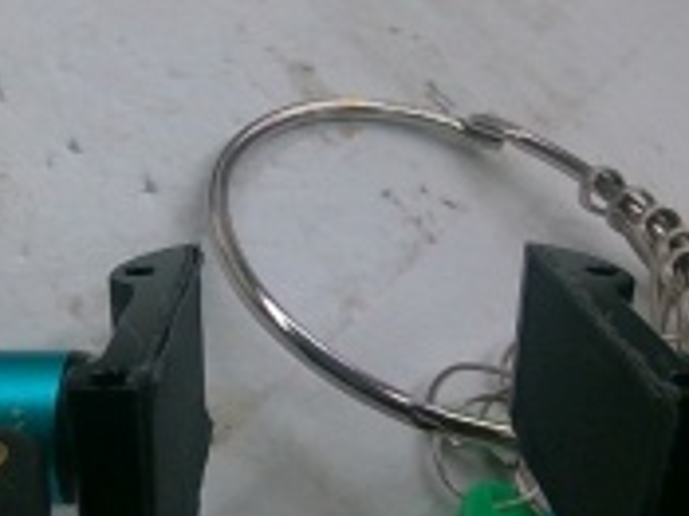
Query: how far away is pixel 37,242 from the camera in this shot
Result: Maybe 126 mm.
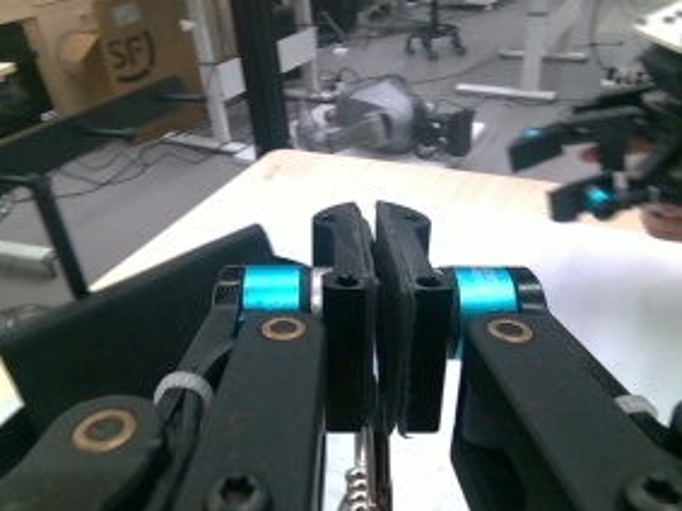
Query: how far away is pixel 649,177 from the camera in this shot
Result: Maybe 314 mm.
